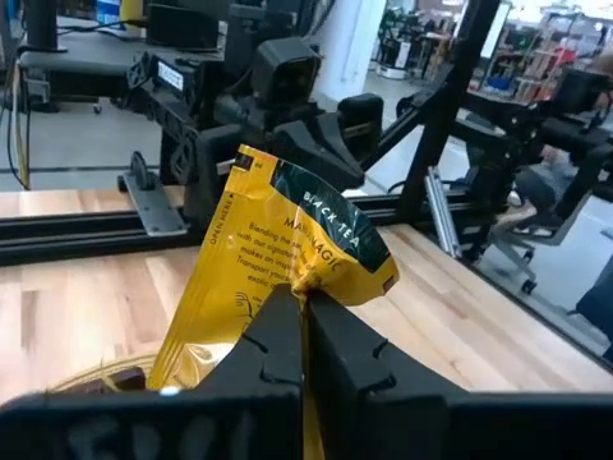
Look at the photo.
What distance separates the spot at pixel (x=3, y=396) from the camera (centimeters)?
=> 29.6 cm, roughly.
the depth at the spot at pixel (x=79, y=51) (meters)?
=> That's 0.729 m.
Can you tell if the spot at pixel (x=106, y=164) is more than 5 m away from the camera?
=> no
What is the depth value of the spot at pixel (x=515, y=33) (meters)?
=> Maybe 4.306 m.
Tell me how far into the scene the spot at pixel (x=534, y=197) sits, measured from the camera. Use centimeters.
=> Maybe 198.4 cm.
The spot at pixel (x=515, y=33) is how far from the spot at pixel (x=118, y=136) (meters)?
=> They're about 3.926 m apart.
